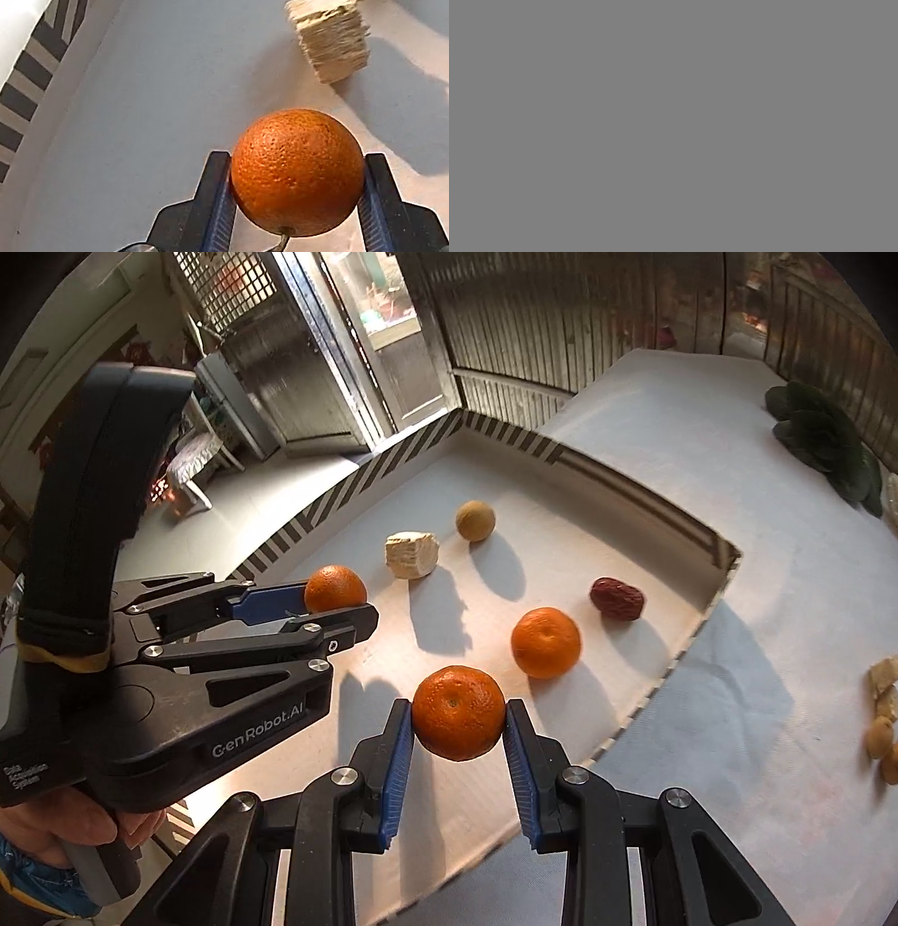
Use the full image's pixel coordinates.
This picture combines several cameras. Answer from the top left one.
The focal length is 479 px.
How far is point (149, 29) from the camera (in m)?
0.17
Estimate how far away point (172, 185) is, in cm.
14.3
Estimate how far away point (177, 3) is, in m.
0.17
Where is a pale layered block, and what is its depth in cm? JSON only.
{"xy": [329, 33], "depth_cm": 13.7}
